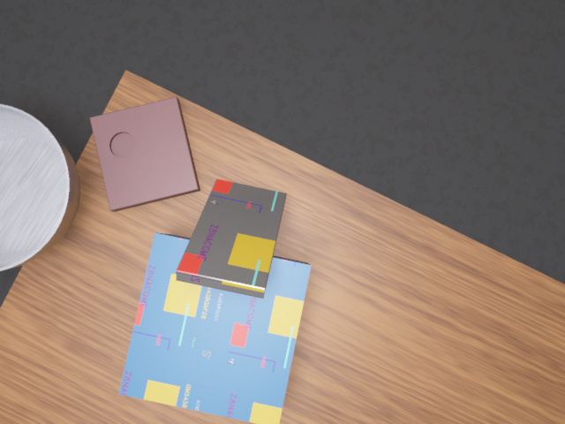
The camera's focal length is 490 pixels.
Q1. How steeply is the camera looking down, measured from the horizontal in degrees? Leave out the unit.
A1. 86

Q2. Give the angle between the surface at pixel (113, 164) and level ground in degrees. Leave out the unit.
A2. 0

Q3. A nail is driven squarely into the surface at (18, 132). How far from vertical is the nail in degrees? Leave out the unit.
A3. 66

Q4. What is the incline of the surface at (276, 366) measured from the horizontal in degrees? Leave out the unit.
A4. 0

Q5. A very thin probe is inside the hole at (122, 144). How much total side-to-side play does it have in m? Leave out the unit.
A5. 0.02

